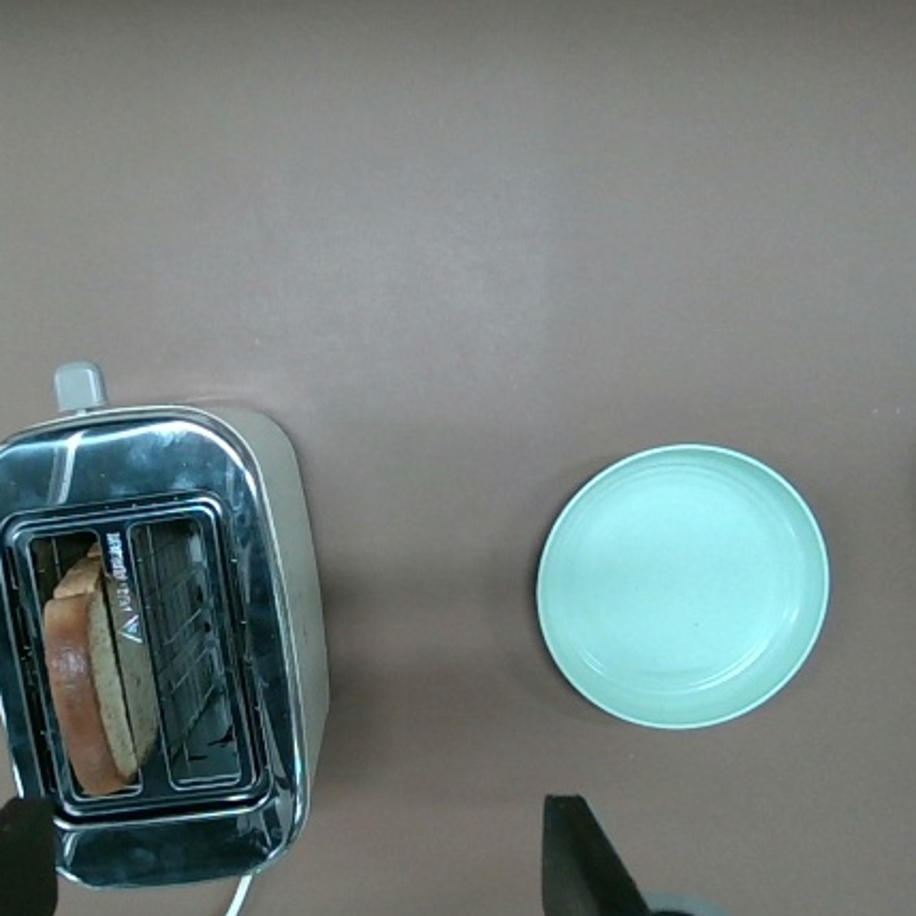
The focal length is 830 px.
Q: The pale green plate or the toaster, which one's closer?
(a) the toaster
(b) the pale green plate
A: (a)
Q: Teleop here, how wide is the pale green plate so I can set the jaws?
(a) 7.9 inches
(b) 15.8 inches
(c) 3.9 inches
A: (a)
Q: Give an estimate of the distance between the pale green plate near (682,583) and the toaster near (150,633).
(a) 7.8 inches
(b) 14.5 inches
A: (b)
